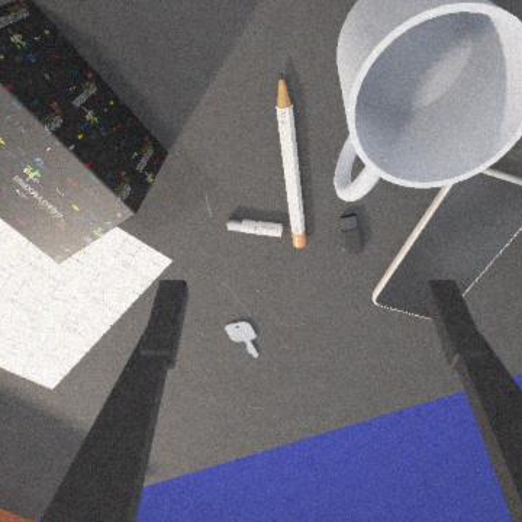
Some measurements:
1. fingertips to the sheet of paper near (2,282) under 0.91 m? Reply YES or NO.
YES
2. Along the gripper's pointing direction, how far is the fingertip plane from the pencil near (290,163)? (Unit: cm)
18.3 cm
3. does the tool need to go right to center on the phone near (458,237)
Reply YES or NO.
YES
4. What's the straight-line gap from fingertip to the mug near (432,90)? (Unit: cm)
20.6 cm
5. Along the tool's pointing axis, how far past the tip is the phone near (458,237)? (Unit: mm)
175 mm
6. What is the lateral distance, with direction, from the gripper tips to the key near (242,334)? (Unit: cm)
Left: 3.7 cm
